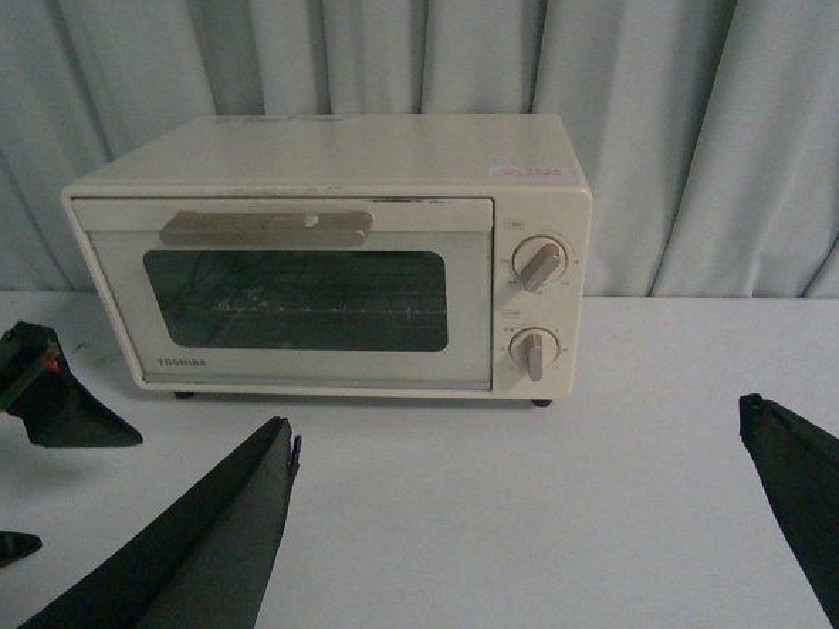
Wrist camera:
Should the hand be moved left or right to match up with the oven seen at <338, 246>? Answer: left
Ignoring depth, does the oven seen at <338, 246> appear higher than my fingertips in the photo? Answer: yes
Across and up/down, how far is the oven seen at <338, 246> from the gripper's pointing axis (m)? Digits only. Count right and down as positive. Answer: (-0.080, 0.083)
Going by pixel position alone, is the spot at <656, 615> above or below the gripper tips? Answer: below
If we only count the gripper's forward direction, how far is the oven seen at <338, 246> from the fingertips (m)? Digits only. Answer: 0.250
